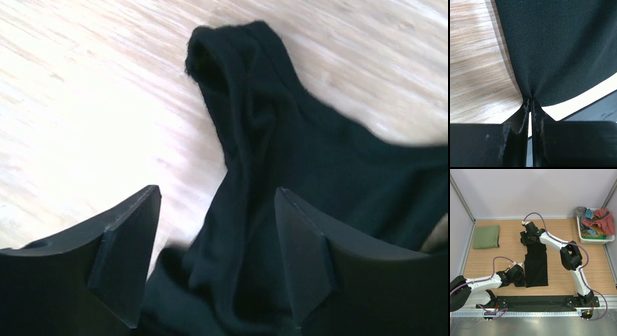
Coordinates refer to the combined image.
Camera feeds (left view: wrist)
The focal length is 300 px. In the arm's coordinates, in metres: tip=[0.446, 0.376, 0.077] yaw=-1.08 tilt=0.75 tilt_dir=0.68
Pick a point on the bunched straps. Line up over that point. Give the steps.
Bunched straps: pixel (243, 87)
Spot straight below the gripper: (230, 172)
Gap right in the image ≈ 0.009 m
Gap up in the image ≈ 0.055 m
Image right, in the arm's axes = (cos(yaw), sin(yaw)) = (cos(-1.08), sin(-1.08)) = (0.471, -0.882)
Image up, in the arm's axes = (-sin(yaw), cos(yaw)) = (0.882, 0.471)
Move = gap right × image right + gap up × image up = 0.009 × (0.471, -0.882) + 0.055 × (0.882, 0.471) = (0.053, 0.018) m
New position = tip + move = (0.446, 0.376) + (0.053, 0.018) = (0.499, 0.394) m
Length of the move = √(0.053² + 0.018²) = 0.056 m
Lined up already (within 0.02 m)? 0.056 ≥ 0.02, so no
